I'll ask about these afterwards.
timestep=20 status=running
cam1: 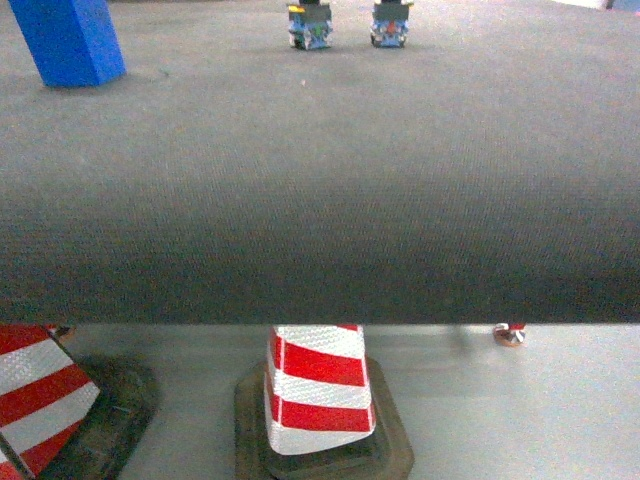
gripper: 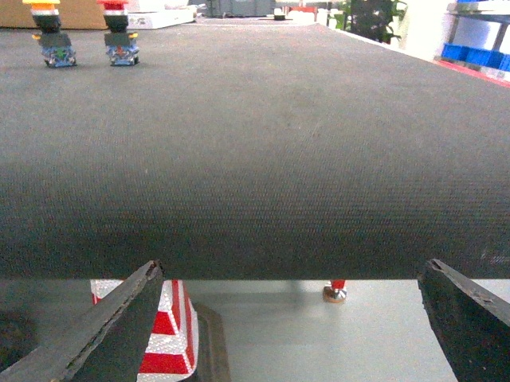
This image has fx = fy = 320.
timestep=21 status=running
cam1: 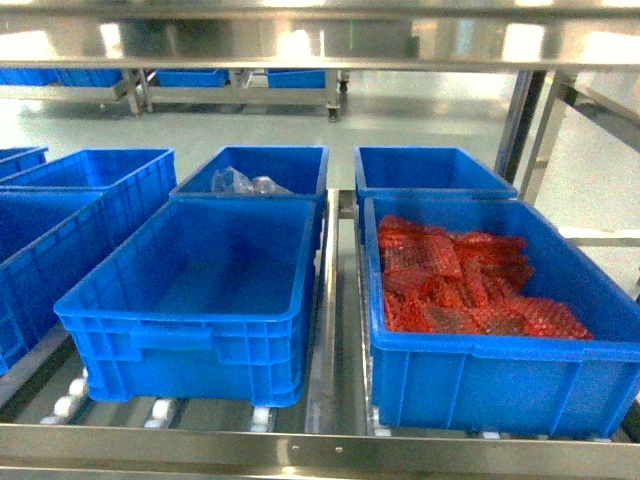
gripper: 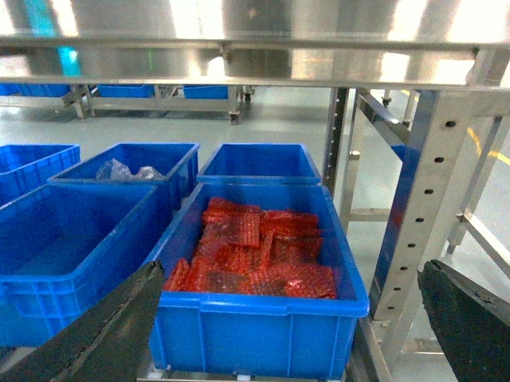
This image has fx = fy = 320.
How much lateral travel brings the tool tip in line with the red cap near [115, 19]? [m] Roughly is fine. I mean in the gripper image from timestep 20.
0.18 m to the left.
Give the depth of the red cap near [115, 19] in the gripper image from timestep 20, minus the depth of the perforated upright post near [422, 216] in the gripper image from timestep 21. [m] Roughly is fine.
-0.11 m.
